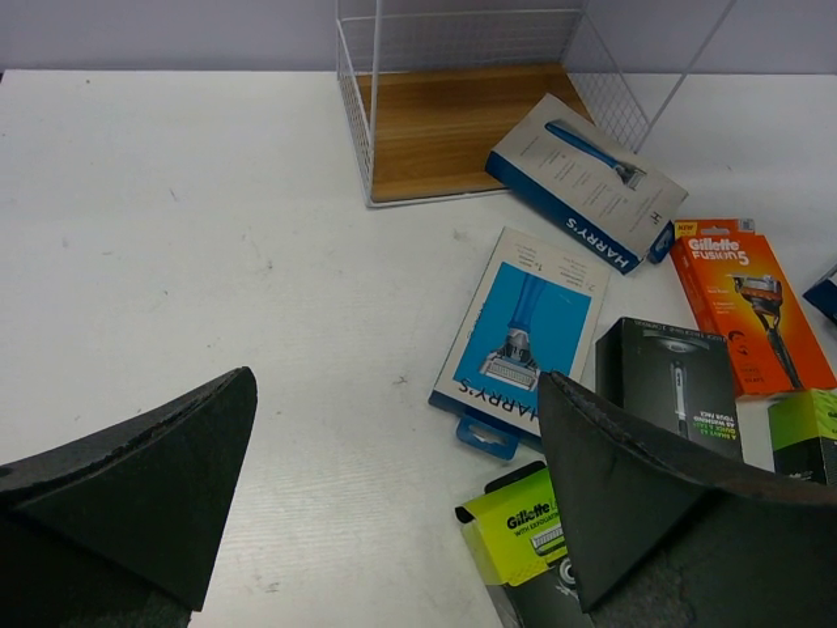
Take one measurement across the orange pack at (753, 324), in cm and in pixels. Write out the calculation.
True size ≈ 19.3 cm
Endpoints: (702, 221), (786, 391)
Size in the image = √((786 - 702)² + (391 - 221)²) = 190 px
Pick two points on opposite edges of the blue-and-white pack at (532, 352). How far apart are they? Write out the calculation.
True size ≈ 10.8 cm
Endpoints: (463, 322), (581, 374)
Size in the image = √((581 - 463)² + (374 - 322)²) = 129 px
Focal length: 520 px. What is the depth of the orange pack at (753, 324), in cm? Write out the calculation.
Distance from the camera = focal length · true size / size in the image = 520 · 19.3 / 190 = 52.8 cm
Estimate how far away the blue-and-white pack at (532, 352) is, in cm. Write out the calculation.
Distance from the camera = focal length · true size / size in the image = 520 · 10.8 / 129 = 43.5 cm
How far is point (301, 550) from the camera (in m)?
0.381
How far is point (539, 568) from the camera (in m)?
0.342
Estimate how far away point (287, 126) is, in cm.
57.6
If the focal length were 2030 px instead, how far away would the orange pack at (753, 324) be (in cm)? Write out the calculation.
Distance from the camera = focal length · true size / size in the image = 2030 · 19.3 / 190 = 206.2 cm
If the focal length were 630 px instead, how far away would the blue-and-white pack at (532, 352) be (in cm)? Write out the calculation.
Distance from the camera = focal length · true size / size in the image = 630 · 10.8 / 129 = 52.7 cm
